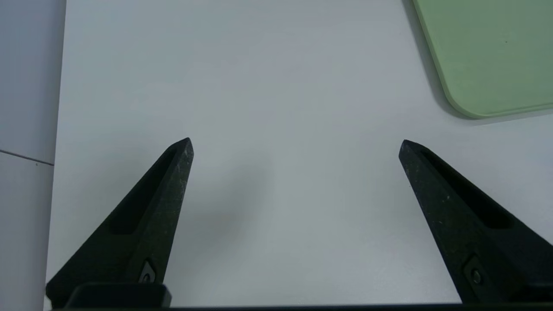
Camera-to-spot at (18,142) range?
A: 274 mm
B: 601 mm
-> A
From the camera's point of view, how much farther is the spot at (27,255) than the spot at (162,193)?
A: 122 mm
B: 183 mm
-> B
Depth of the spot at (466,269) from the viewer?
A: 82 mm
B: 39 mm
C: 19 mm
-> A
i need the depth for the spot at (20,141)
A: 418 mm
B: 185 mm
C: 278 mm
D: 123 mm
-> C
